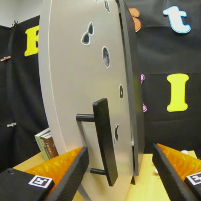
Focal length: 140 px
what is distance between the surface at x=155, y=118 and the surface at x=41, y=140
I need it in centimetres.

76.6 centimeters.

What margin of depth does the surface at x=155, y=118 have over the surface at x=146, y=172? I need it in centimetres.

32.2 centimeters.

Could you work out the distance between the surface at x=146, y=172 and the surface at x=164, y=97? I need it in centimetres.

57.9 centimeters.

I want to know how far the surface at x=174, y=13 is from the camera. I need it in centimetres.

75.0 centimeters.

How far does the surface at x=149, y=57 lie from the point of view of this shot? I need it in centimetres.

87.4 centimeters.

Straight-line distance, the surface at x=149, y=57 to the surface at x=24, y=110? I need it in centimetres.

115.0 centimeters.

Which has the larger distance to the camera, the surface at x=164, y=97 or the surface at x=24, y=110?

The surface at x=24, y=110.

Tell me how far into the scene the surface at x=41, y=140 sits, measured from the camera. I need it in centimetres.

73.6 centimeters.

